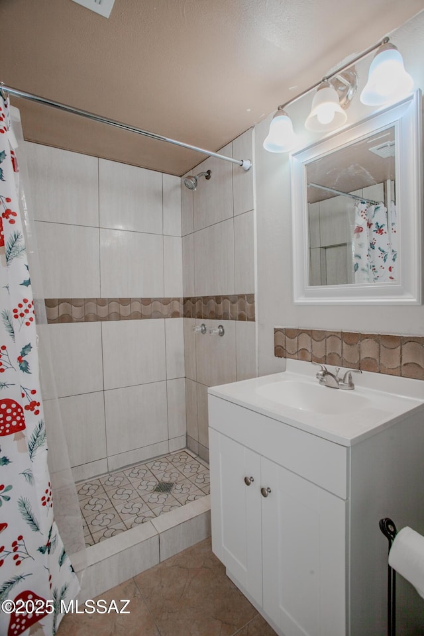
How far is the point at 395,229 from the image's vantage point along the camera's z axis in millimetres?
1172

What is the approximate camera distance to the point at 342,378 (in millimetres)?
1337

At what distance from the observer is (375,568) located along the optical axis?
38.4 inches

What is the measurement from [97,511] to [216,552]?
2.44ft

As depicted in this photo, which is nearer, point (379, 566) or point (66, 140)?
point (379, 566)

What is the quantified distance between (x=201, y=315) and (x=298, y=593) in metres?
1.60

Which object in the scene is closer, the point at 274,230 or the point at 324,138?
the point at 324,138

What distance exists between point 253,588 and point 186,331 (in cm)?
161

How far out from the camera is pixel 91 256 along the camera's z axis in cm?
212

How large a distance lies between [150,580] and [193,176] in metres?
2.32

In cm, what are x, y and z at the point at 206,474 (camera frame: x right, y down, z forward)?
(-4, 103, 213)

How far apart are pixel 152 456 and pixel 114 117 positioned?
2199 millimetres

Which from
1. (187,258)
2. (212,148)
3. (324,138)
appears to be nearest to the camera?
(324,138)

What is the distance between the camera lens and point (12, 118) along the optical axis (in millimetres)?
1254

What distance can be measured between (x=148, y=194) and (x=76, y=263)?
2.38 ft

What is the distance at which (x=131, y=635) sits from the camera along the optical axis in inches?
48.5

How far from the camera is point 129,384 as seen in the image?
7.50 feet

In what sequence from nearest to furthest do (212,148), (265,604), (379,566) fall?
1. (379,566)
2. (265,604)
3. (212,148)

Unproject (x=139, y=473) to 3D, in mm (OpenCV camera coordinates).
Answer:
(-496, 1062, 2199)

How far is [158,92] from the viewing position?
147 cm

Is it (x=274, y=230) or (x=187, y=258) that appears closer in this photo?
(x=274, y=230)

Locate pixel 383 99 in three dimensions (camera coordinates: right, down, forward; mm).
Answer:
(610, -774, 1141)

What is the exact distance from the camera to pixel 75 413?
6.88 ft
